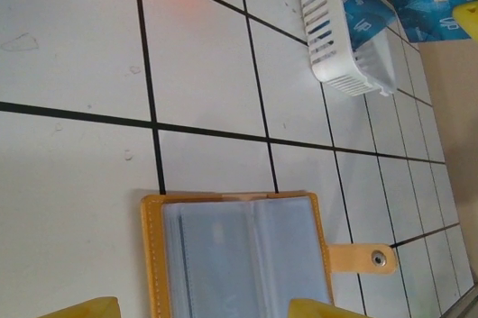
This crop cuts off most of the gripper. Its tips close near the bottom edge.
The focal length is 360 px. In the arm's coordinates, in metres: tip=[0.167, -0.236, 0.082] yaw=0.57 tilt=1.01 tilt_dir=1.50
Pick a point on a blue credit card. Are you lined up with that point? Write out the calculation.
Blue credit card: pixel (425, 12)
Going straight down, the gripper lands at: (79, 306)
Gap right in the image ≈ 0.226 m
Gap up in the image ≈ 0.222 m
Image right, in the arm's axes = (cos(yaw), sin(yaw)) = (cos(0.57), sin(0.57)) = (0.842, 0.540)
Image up, in the arm's axes = (-sin(yaw), cos(yaw)) = (-0.540, 0.842)
Move = gap right × image right + gap up × image up = 0.226 × (0.842, 0.540) + 0.222 × (-0.540, 0.842) = (0.070, 0.309) m
Target = tip + move = (0.167, -0.236) + (0.070, 0.309) = (0.237, 0.073) m
Distance to move = √(0.070² + 0.309²) = 0.317 m
Lined up (within 0.02 m)? 0.317 ≥ 0.02, so no
